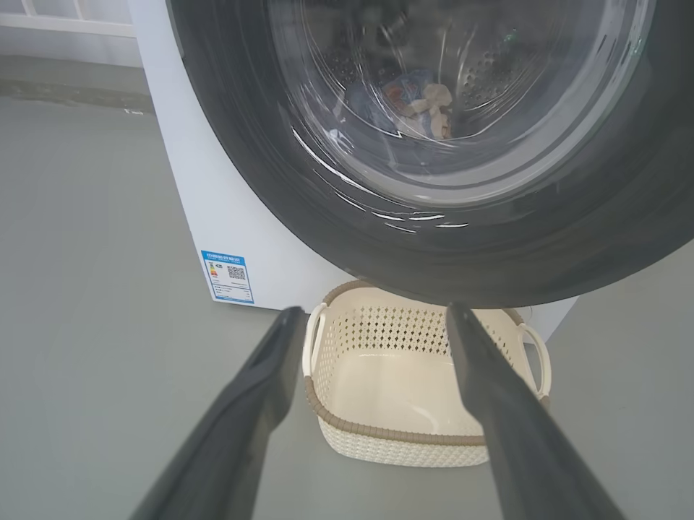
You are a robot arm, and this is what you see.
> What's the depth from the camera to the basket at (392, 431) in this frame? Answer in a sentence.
The camera is separated from the basket at (392, 431) by 0.343 m.
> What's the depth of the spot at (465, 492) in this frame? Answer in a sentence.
The camera is separated from the spot at (465, 492) by 0.419 m.
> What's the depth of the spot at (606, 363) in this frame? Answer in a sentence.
The camera is separated from the spot at (606, 363) by 0.559 m.
